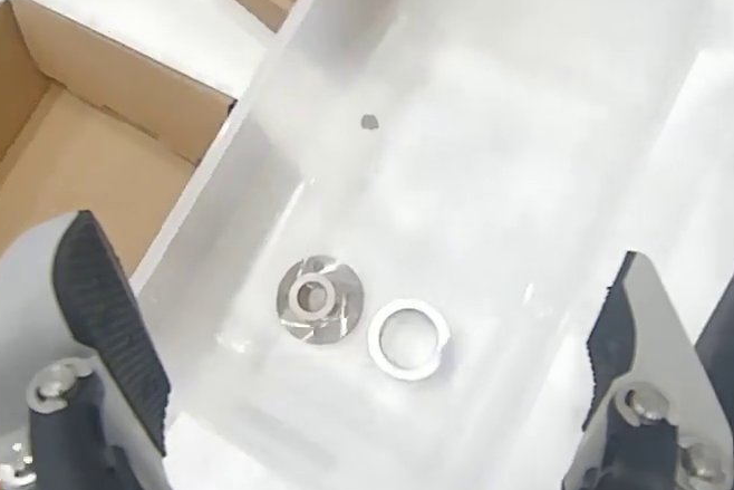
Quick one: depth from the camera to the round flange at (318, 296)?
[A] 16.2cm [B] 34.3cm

[B]

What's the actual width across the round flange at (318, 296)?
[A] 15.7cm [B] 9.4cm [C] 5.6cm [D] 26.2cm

[C]

